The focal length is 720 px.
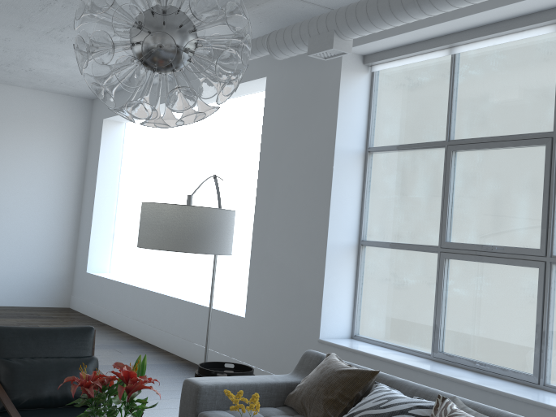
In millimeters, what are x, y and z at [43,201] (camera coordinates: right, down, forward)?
(-3532, -111, 10788)

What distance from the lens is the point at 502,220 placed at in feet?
52.7

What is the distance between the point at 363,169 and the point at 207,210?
3081 mm

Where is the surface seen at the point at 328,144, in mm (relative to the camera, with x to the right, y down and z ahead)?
(414, -528, 5907)

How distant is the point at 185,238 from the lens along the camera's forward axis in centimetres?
307

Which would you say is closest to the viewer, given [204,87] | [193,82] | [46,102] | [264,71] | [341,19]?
[204,87]

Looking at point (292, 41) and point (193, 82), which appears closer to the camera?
point (292, 41)

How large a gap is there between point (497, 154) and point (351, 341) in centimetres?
1230

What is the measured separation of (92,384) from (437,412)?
5.29 feet

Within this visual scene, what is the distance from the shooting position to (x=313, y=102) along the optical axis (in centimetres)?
614

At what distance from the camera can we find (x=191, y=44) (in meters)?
2.00

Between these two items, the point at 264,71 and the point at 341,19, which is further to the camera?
the point at 264,71

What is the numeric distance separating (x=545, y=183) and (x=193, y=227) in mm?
2495

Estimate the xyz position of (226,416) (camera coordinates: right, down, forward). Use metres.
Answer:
(-0.27, 1.09, 3.86)

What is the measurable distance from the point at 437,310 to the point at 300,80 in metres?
2.37

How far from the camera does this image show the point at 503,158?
16979mm

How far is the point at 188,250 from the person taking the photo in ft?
10.1

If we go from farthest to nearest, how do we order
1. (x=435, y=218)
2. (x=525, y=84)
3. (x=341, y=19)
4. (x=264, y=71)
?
(x=525, y=84)
(x=435, y=218)
(x=264, y=71)
(x=341, y=19)

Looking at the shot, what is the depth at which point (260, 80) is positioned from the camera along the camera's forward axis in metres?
7.04

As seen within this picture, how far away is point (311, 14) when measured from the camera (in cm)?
592

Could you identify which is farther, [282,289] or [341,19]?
[282,289]

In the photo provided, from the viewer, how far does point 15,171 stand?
10.6m

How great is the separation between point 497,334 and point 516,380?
12.2 m
